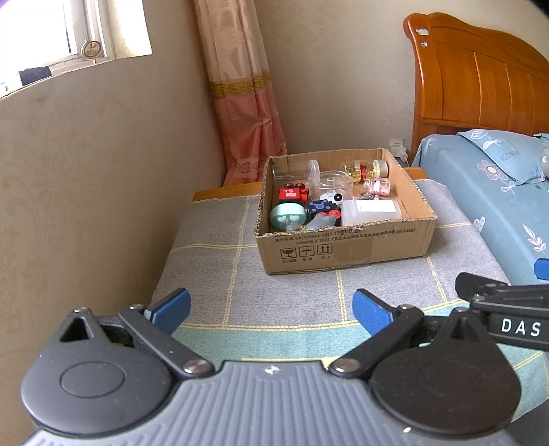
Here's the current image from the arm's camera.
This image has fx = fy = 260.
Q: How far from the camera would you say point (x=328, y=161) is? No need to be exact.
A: 20 inches.
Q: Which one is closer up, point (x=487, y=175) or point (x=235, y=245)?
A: Point (x=235, y=245).
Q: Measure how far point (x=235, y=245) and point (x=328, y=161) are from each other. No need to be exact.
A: 10 inches.
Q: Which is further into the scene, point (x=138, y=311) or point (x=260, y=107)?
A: Point (x=260, y=107).
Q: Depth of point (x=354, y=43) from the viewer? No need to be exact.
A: 36 inches.
